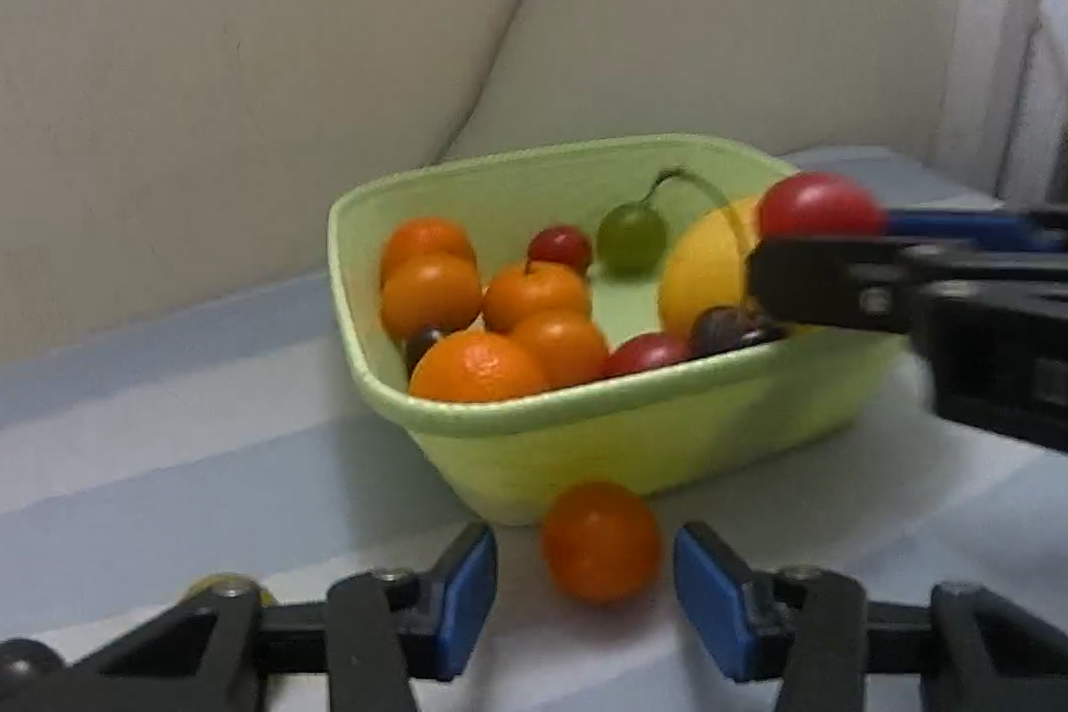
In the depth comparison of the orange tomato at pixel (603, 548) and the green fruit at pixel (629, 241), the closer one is the orange tomato.
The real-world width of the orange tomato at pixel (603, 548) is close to 25 mm.
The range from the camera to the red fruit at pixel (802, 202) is 153 mm.
